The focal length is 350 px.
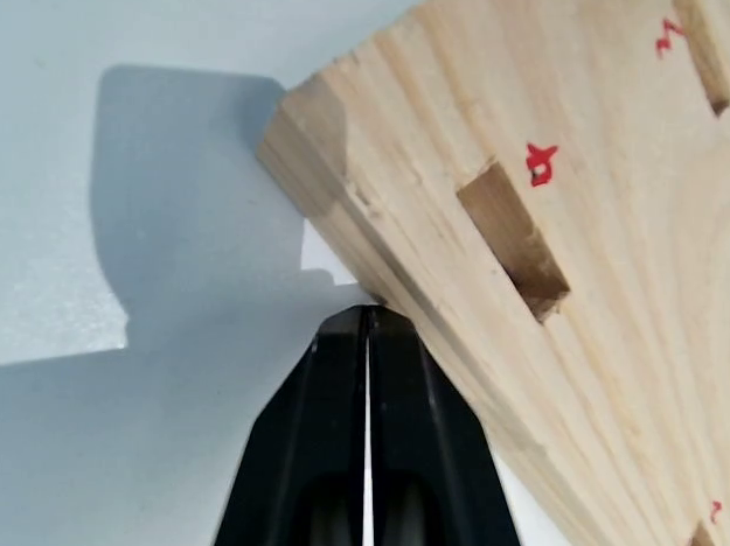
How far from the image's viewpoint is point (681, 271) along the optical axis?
12.1cm

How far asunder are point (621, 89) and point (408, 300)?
0.297 ft

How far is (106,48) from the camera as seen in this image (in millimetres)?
82

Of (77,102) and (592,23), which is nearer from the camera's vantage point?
(77,102)

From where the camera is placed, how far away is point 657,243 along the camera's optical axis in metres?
0.115

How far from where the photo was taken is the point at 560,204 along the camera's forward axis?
0.098 meters

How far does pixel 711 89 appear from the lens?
0.427 ft

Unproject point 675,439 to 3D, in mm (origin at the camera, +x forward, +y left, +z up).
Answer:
(124, -113, -60)

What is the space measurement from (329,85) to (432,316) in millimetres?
56

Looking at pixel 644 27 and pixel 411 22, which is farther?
pixel 644 27

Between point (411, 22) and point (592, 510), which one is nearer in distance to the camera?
point (411, 22)

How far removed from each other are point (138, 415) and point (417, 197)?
85 mm

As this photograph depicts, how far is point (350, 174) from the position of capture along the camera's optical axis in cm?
7.4

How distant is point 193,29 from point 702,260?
17.6cm

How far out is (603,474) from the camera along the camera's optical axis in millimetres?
109

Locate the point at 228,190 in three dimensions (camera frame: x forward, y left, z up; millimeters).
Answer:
(91, 35, 21)

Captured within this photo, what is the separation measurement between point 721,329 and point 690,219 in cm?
5.0

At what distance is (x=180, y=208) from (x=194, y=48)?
3.8 centimetres

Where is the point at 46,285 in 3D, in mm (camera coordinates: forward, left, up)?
(78, 70, -3)

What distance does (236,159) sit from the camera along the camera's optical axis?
0.092m

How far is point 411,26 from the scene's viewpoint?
0.079 metres
